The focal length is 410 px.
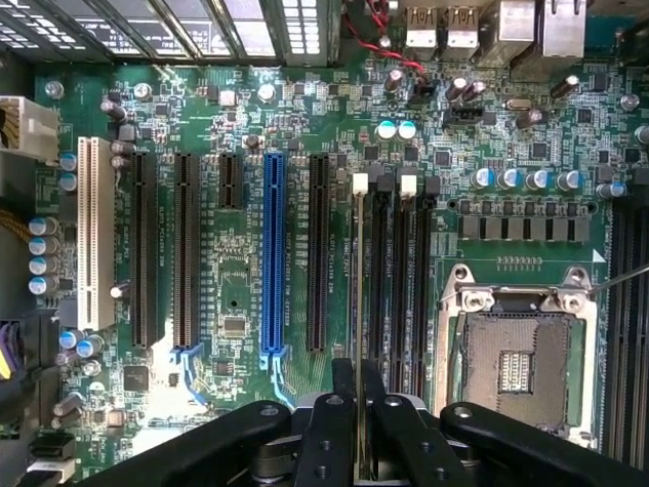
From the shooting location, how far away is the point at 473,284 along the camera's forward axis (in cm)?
19.1

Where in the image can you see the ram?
(358, 305)

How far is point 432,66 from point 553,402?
171 millimetres

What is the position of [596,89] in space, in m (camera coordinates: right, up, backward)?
(0.128, 0.073, -0.189)

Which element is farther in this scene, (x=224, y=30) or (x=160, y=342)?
(x=160, y=342)

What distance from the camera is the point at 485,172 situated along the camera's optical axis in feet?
0.60

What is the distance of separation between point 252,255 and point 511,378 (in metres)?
0.14

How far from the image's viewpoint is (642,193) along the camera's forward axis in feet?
0.60

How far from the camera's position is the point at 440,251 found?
0.19 m

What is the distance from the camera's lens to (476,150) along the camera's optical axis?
19.0cm

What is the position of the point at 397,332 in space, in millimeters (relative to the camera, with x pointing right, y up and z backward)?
(34, -42, -191)

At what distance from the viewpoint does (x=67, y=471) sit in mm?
189

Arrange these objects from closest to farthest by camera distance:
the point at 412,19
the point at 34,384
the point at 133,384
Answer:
the point at 34,384 < the point at 412,19 < the point at 133,384

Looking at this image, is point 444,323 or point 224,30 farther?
point 444,323

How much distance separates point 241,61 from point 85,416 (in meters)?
0.19

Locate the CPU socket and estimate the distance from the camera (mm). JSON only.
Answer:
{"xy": [515, 356], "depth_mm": 192}

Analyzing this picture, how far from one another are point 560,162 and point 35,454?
0.930 feet

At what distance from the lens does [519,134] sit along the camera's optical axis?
0.19 metres

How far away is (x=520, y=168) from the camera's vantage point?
19.1 centimetres
